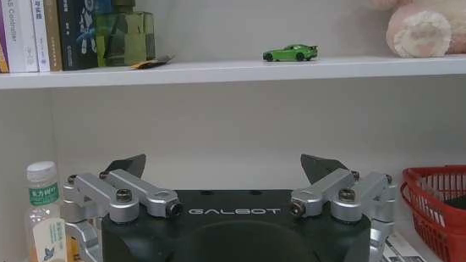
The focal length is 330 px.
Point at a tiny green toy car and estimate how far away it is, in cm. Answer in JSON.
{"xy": [294, 52], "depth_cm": 48.4}
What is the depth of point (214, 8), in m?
0.652
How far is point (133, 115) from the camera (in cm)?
69.4
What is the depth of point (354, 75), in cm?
41.8
